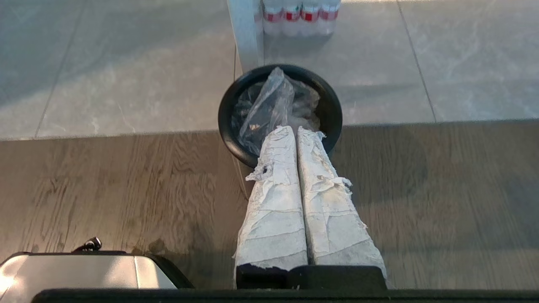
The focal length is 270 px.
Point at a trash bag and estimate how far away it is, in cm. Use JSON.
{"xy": [283, 106], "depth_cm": 43.6}
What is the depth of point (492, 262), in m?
0.68
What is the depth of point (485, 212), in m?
0.72
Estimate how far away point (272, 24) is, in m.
0.93
